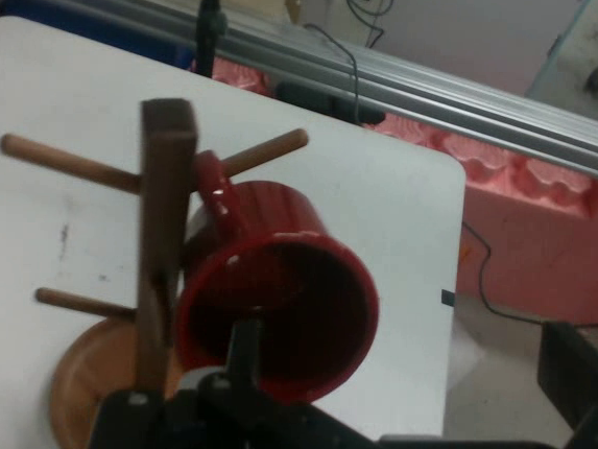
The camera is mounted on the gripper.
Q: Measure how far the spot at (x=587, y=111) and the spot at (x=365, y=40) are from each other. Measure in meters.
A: 1.189 m
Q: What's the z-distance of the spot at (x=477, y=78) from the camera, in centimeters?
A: 116.7 cm
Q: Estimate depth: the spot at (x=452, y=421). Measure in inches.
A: 47.5 in
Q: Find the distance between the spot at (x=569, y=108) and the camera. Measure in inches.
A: 79.2 in
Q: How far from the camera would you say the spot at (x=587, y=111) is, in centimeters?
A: 201.9 cm
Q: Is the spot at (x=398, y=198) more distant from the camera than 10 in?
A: yes
